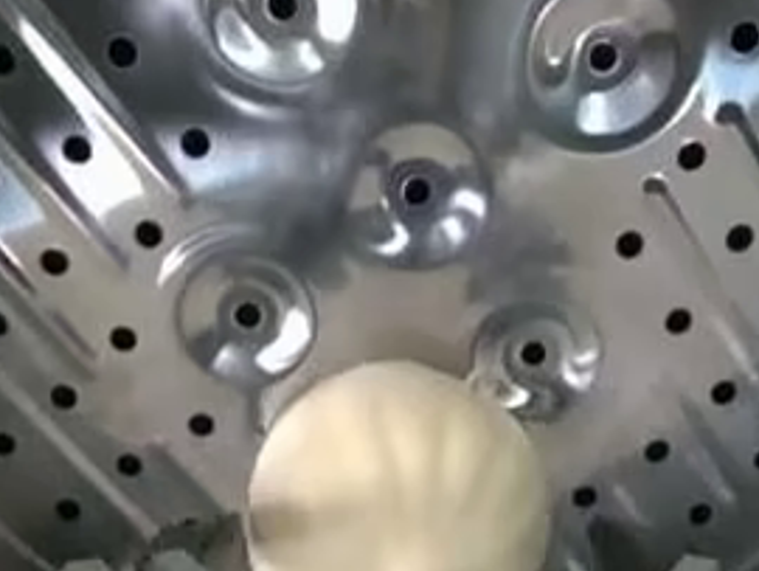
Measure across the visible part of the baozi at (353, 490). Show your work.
Physical size: about 7.9 cm
Edges: (248, 490), (546, 490)
Apparent size = 546 - 248 = 298 px
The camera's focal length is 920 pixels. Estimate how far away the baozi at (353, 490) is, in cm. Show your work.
Depth = focal length * physical size / apparent size = 920 * 7.9 / 298 = 24.4 cm
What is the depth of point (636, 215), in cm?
22.3
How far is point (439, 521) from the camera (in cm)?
23.0
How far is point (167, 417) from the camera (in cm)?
24.1
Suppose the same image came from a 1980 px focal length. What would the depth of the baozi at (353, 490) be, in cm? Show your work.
Depth = focal length * physical size / apparent size = 1980 * 7.9 / 298 = 52.5 cm
